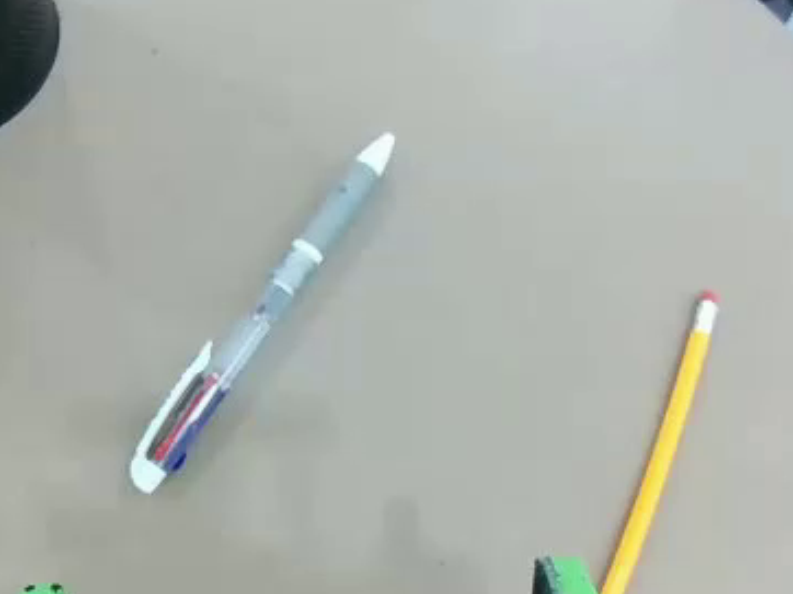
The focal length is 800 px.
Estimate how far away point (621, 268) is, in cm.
27.4
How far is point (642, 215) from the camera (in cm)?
27.8
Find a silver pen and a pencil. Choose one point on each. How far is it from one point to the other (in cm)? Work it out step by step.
Silver pen: pixel (163, 450), depth ≈ 23.8 cm
Pencil: pixel (697, 345), depth ≈ 27.1 cm
Offset in the image plane ≈ 19.4 cm
Depth offset = 27.1 − 23.8 = 3.3 cm
Total distance = √(offset in the image plane² + depth offset²) = √(19.4² + 3.3²) = 19.7 cm
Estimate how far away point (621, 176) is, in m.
0.28
